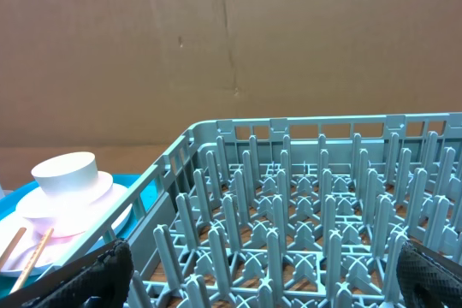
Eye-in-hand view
What's the remaining forward stroke to the cup near (69,175)? Tell me briefly. Looks like 0.241 meters.
The cup near (69,175), relative to the gripper: left side or right side? Answer in a sentence. That's left.
